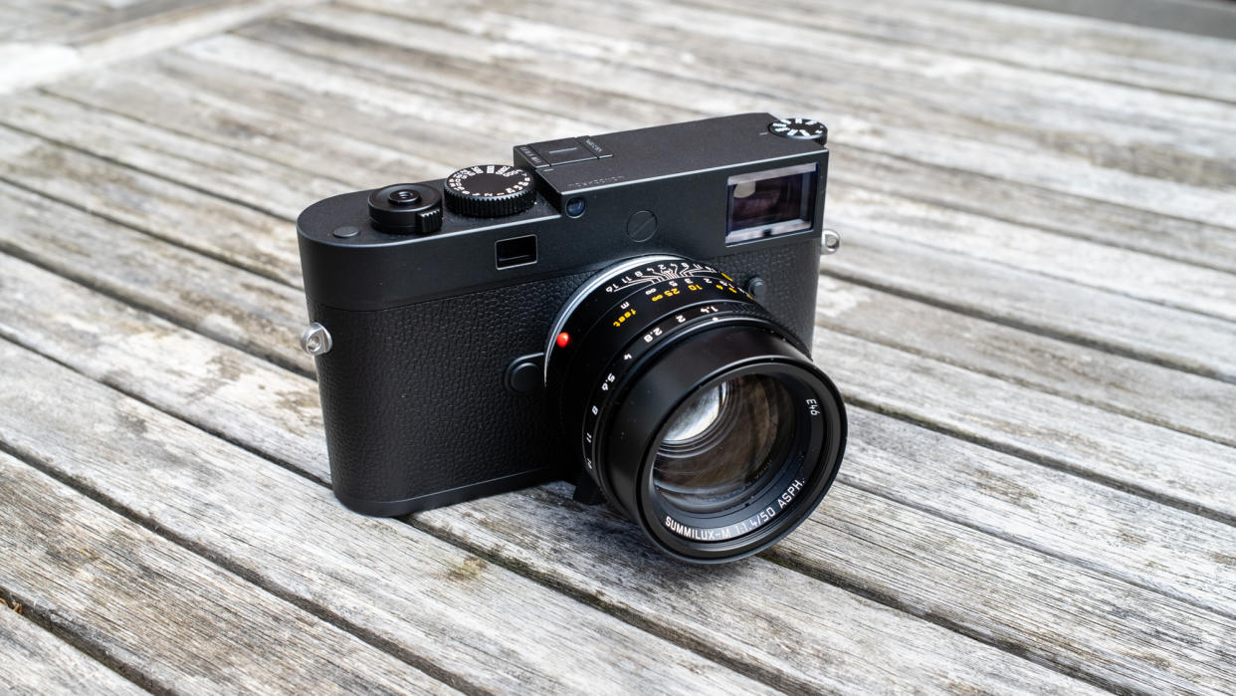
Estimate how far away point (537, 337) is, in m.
0.555
